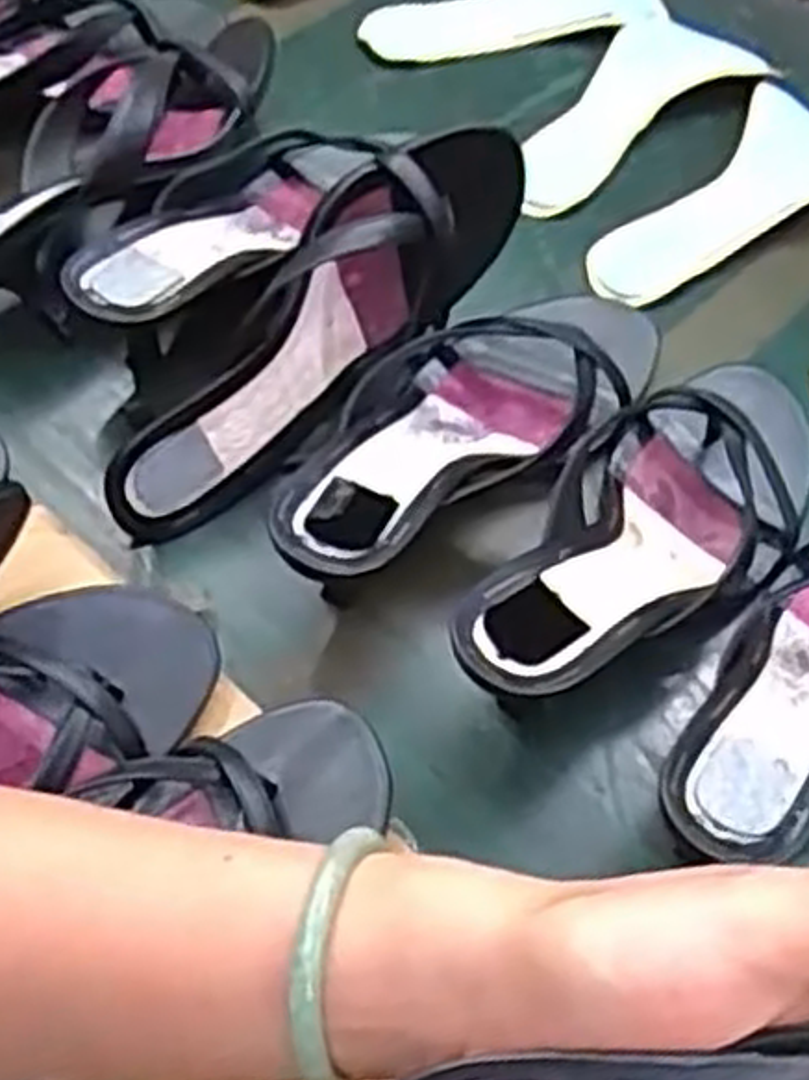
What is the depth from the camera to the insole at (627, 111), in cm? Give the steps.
Opposite edges: (523, 213), (756, 55)
Physical size parallel to the image plane ~ 15.6 cm
Size in pixels = sqrt((756 - 523)**2 + (213 - 55)**2) = 282 px
Focal length ~ 1310 px
Depth = focal length * physical size / size in pixels = 1310 * 15.6 / 282 = 72.5 cm
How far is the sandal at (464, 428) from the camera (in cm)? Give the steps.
Opposite edges: (275, 549), (648, 318)
Physical size parallel to the image plane ~ 19.3 cm
Size in pixels = sqrt((648 - 275)**2 + (549 - 318)**2) = 439 px
Depth = focal length * physical size / size in pixels = 1310 * 19.3 / 439 = 57.6 cm
